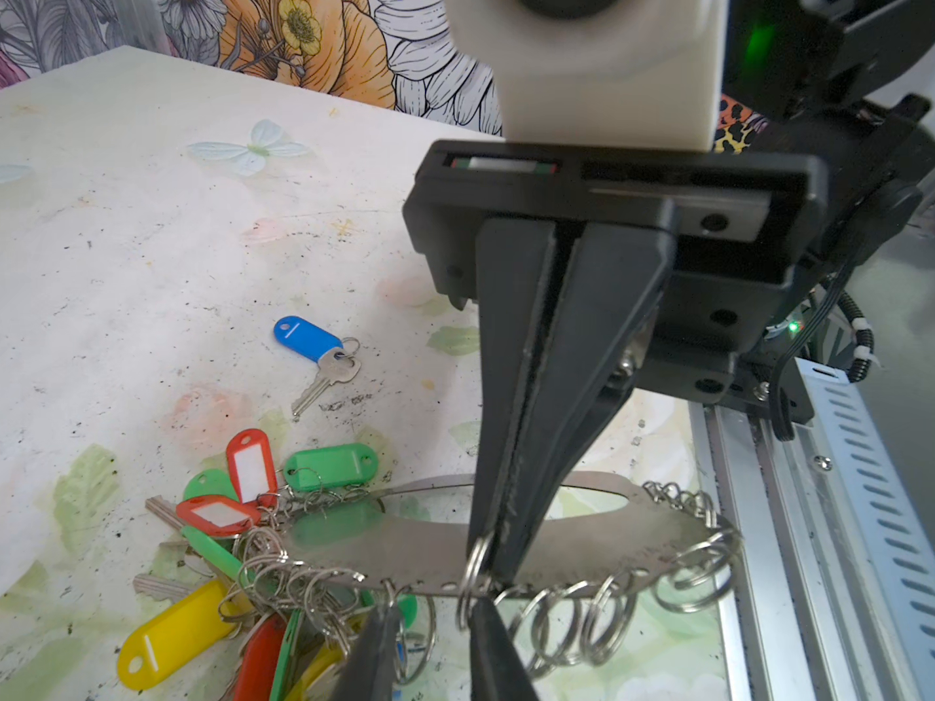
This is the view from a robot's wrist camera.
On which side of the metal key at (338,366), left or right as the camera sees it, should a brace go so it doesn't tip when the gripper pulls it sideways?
Right.
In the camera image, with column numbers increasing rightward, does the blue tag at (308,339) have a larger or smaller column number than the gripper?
Smaller.
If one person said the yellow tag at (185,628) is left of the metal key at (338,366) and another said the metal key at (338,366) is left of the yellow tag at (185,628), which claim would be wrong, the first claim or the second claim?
The second claim.
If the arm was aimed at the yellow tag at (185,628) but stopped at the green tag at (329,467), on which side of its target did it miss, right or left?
Right.
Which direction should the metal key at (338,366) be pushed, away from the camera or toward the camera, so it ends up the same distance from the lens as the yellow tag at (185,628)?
Toward the camera.
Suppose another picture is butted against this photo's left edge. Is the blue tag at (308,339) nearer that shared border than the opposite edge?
Yes.
